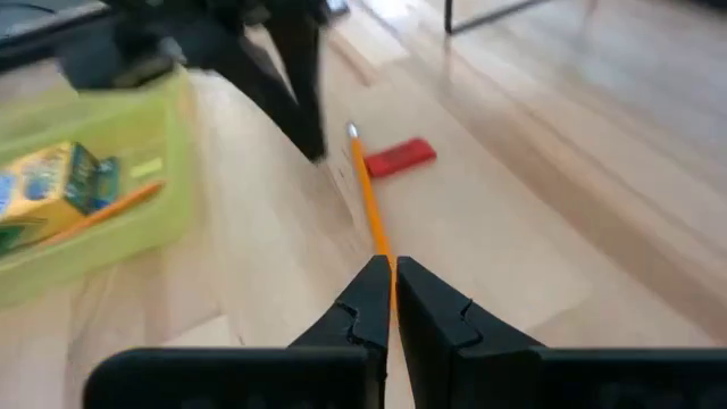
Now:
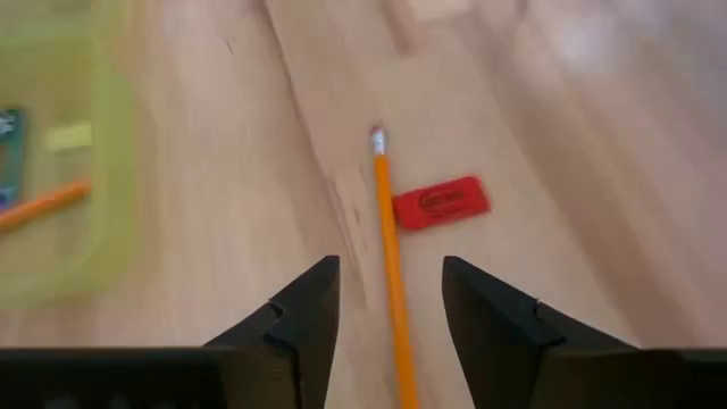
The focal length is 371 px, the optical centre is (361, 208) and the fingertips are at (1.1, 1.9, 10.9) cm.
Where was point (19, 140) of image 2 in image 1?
[115, 173]
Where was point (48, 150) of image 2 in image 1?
[132, 177]
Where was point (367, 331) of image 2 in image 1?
[357, 242]
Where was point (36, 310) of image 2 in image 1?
[126, 263]
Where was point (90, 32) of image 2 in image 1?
[165, 105]
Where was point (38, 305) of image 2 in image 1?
[126, 259]
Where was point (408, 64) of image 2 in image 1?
[371, 90]
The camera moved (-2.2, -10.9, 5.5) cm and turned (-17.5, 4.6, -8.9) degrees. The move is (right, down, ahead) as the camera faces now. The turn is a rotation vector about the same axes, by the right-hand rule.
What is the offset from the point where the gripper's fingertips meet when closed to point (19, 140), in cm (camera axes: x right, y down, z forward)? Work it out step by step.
Match in image 1: (115, 173)
Lens distortion: small
Corrected for the turn = (115, 173) rotated by (17.5, -4.6, 8.9) degrees = (61, -3)
Parallax in y = -3 - 140 = -143 px
Pixels from centre = -3 - 208 = -211 px
Depth = (focal length * move down - pixels from centre * move ahead) / parallax = (371 * (-10.9) - (-211) * 5.5) / (-143) = (-4043.9 - (-1160.5)) / (-143) = -2883.4 / (-143) = 20.2 cm
Right of the camera ≈ -18.8 cm
Down from the camera ≈ -3.8 cm
From the fingertips = (right, down, depth) - fingertips = (-18.8, -3.8, 20.2) - (1.1, 1.9, 10.9) = (-19.9, -5.7, 9.3) cm
Between the fingers? no
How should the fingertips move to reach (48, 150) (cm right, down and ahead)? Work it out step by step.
Match in image 1: (132, 177)
Lens distortion: small
Corrected for the turn = (132, 177) rotated by (17.5, -4.6, 8.9) degrees = (82, 6)
Parallax in y = 6 - 150 = -144 px
Pixels from centre = 6 - 208 = -202 px
Depth = (focal length * move down - pixels from centre * move ahead) / parallax = (371 * (-10.9) - (-202) * 5.5) / (-144) = (-4043.9 - (-1111)) / (-144) = -2932.9 / (-144) = 20.4 cm
Right of the camera ≈ -17.5 cm
Down from the camera ≈ -3.2 cm
From the fingertips = (right, down, depth) - fingertips = (-17.5, -3.2, 20.4) - (1.1, 1.9, 10.9) = (-18.6, -5.1, 9.5) cm
Between the fingers? no
